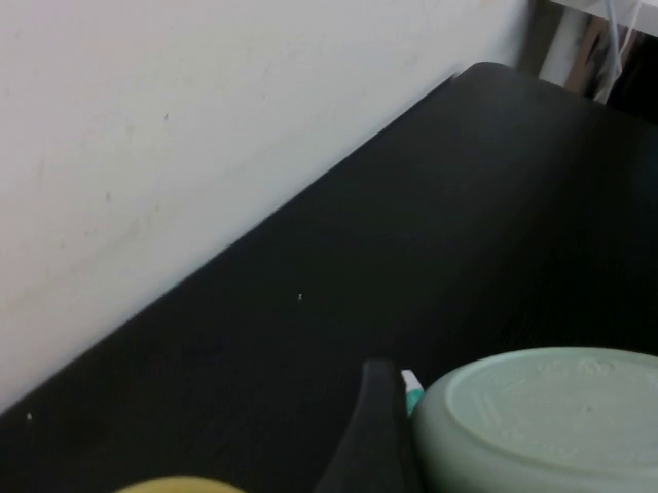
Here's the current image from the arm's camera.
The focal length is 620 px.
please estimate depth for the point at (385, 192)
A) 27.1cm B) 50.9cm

B)

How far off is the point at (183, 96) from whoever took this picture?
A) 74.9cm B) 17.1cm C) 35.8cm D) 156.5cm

C)

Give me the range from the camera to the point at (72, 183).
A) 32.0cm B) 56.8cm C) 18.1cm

A)

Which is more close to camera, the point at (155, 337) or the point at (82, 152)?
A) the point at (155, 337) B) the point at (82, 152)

B)

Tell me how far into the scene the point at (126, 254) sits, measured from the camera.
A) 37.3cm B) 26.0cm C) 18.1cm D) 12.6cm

A)

